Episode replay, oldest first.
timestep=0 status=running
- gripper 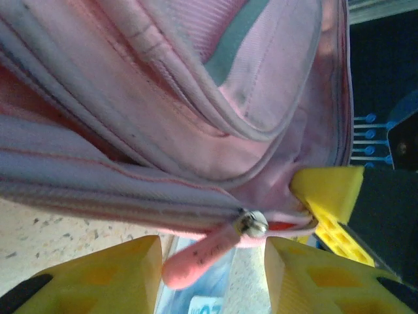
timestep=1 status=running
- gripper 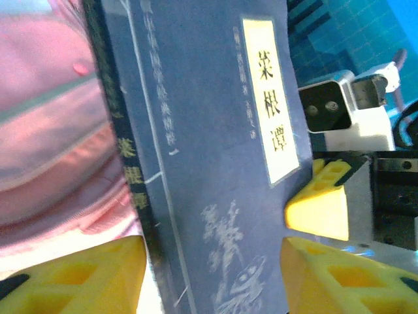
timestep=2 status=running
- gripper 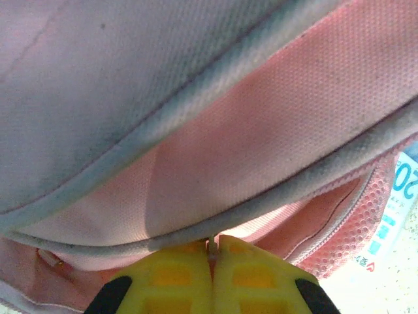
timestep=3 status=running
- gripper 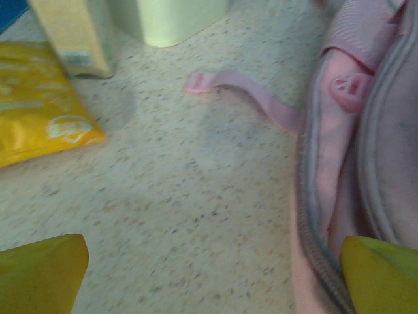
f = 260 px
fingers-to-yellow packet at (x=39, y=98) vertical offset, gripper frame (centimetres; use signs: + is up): +3.2
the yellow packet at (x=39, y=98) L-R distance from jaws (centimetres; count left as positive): +11.3
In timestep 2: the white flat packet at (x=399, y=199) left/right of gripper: right
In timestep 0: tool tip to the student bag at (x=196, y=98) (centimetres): 5.5
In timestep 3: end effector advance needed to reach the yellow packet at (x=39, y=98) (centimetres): 9.3
